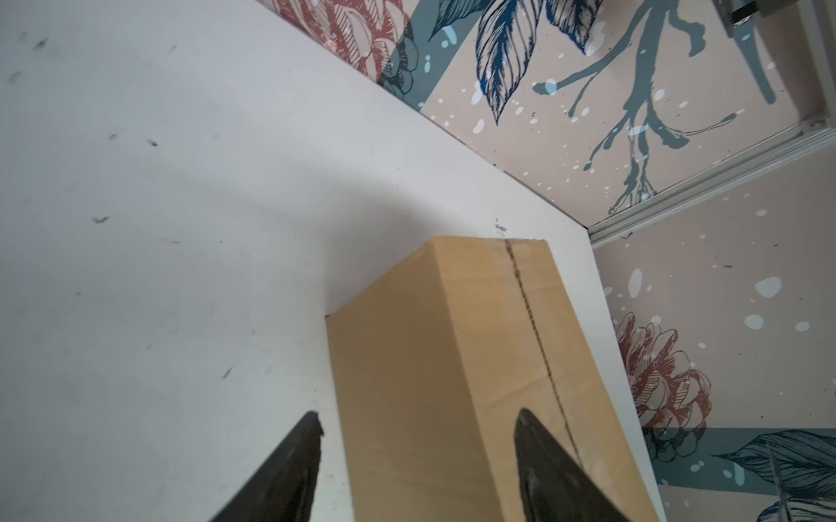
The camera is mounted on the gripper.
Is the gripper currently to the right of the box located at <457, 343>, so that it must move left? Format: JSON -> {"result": false}
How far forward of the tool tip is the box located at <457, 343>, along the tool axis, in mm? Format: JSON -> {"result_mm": 50}
